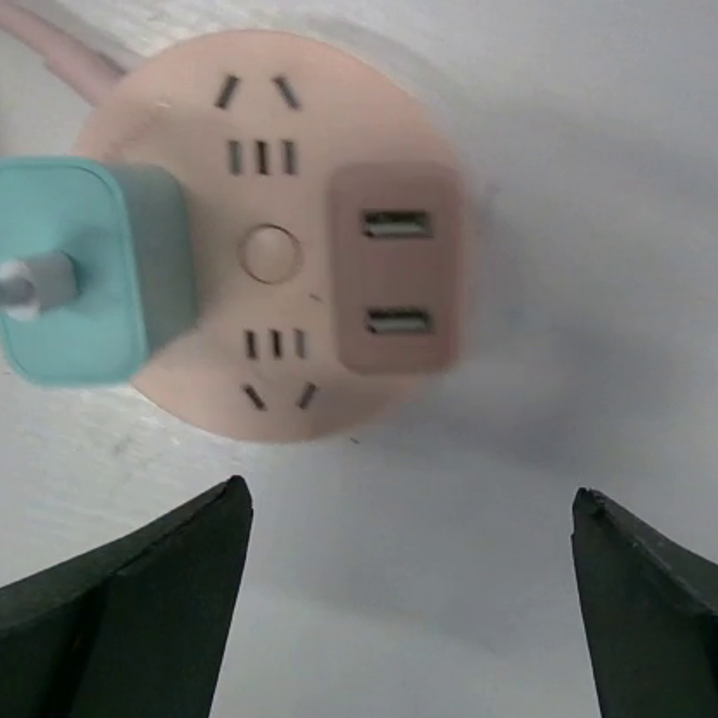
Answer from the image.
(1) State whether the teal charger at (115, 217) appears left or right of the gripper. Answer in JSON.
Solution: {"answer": "left"}
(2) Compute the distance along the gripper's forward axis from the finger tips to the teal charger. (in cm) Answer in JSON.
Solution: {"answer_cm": 2.6}
